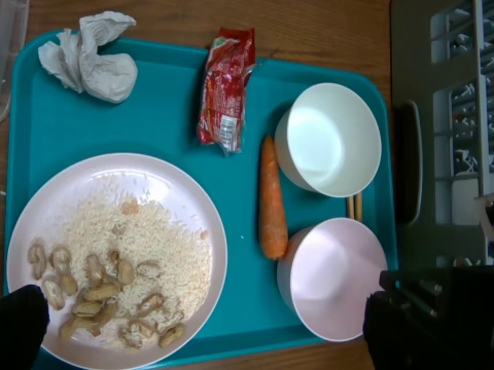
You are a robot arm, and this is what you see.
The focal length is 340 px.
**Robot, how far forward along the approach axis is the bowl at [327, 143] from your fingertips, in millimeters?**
294 mm

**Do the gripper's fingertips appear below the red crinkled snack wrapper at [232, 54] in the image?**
yes

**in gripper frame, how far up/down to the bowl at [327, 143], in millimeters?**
down: 52 mm

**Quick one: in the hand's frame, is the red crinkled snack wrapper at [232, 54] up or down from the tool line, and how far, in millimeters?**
up: 43 mm

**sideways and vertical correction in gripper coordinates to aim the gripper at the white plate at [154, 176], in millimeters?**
left: 48 mm, down: 57 mm

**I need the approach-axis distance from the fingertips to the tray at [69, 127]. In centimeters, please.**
22.5 cm

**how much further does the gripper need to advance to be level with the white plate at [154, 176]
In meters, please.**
0.213 m

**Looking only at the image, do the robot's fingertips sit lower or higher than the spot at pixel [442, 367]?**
higher

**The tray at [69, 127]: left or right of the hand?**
left

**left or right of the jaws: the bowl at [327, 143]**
right

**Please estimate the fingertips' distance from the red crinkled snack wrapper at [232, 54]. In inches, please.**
11.6 in

